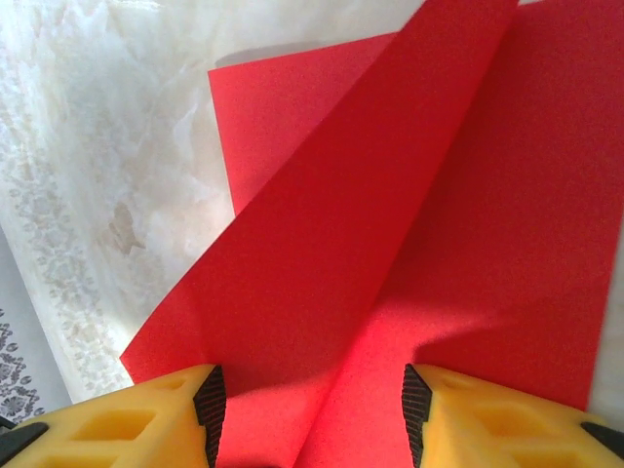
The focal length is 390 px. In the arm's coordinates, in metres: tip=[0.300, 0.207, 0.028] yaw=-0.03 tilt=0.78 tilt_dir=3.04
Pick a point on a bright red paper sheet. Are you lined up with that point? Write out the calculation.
Bright red paper sheet: at (492, 294)
Going straight down, the gripper lands at: (324, 375)
Gap right in the picture ≈ 0.031 m
Gap up in the picture ≈ 0.030 m
Picture right, in the arm's axes = (cos(yaw), sin(yaw)) = (cos(-0.03), sin(-0.03)) = (1.000, -0.030)
Picture up, in the arm's axes = (-sin(yaw), cos(yaw)) = (0.030, 1.000)
Move = gap right * picture right + gap up * picture up = 0.031 * (1.000, -0.030) + 0.030 * (0.030, 1.000) = (0.032, 0.029) m
Target = tip + move = (0.300, 0.207) + (0.032, 0.029) = (0.332, 0.236) m
Distance to move = sqrt(0.032^2 + 0.029^2) = 0.043 m
Lined up (within 0.02 m)? 0.043 >= 0.02, so no
